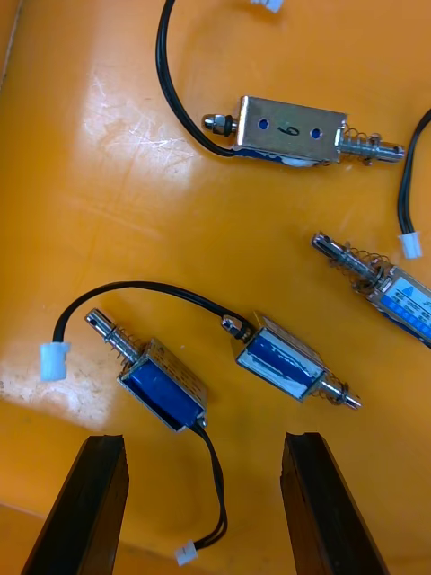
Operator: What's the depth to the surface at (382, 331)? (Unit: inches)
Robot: Around 5.0 inches.
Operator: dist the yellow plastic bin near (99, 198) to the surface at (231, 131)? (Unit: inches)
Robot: Around 1.9 inches.
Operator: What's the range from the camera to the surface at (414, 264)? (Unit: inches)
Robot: Around 4.7 inches.
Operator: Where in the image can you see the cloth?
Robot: Not found.
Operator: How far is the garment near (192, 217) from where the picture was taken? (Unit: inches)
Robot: No garment visible.
